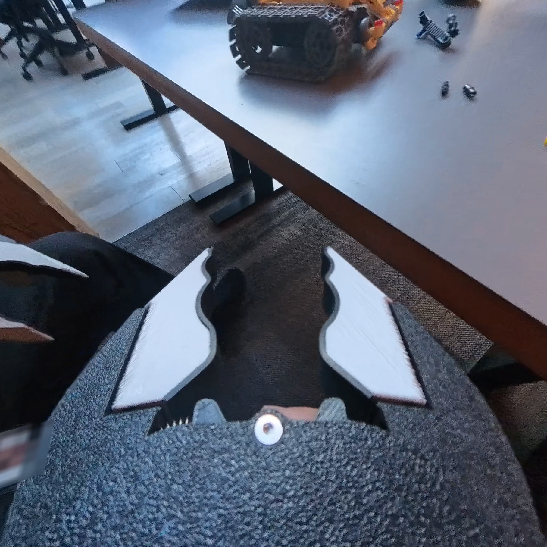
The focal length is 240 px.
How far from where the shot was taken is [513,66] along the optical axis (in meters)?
0.234

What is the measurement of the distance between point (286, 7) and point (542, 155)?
10.01 inches

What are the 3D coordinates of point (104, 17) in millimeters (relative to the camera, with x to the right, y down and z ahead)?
(-332, -504, 478)

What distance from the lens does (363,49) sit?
28.7 cm

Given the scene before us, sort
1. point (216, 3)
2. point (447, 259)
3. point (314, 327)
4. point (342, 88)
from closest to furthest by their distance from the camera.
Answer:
point (447, 259), point (342, 88), point (216, 3), point (314, 327)

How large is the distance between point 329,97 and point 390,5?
0.381ft

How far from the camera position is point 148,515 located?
40 mm

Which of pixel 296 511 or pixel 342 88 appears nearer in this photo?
pixel 296 511

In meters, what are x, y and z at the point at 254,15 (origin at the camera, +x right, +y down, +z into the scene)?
(-0.018, -0.248, 0.235)

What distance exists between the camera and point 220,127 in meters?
0.259

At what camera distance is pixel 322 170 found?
0.590 feet

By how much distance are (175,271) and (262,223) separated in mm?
421

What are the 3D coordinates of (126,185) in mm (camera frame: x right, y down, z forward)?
(-798, -473, 1317)

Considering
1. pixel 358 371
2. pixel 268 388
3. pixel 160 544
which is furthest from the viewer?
pixel 268 388

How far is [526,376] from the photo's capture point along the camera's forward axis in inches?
21.23

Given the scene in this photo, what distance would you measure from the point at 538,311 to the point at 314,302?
750mm

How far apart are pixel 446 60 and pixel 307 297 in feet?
2.269

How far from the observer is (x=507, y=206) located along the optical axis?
0.483ft

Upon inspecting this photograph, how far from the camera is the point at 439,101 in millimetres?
214

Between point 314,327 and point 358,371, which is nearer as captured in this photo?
point 358,371

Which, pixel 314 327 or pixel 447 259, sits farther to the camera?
pixel 314 327

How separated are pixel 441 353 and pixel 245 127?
0.744 ft

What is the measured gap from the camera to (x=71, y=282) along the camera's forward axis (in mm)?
340
